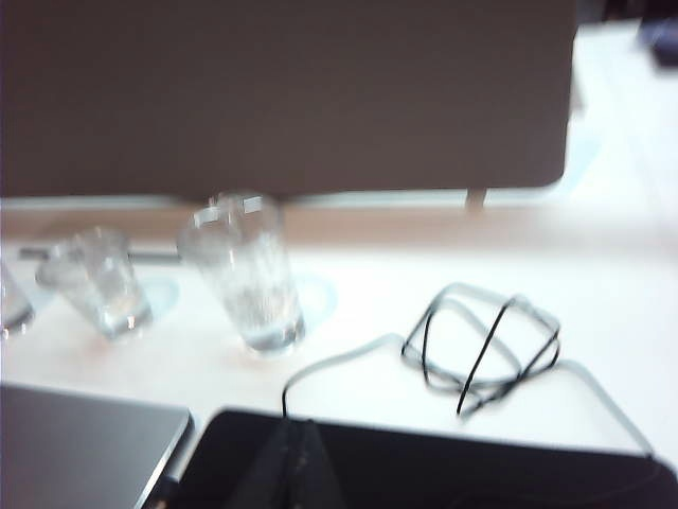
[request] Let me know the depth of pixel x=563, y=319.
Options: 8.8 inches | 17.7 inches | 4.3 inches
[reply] 17.7 inches
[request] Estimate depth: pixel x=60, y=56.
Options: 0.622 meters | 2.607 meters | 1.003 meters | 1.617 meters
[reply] 0.622 meters
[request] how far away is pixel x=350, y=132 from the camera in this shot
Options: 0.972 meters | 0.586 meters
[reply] 0.586 meters
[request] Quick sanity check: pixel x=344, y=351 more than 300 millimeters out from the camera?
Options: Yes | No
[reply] Yes
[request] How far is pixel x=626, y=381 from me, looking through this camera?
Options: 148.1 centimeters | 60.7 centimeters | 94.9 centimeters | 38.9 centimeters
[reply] 38.9 centimeters
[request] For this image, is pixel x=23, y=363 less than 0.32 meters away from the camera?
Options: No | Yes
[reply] No
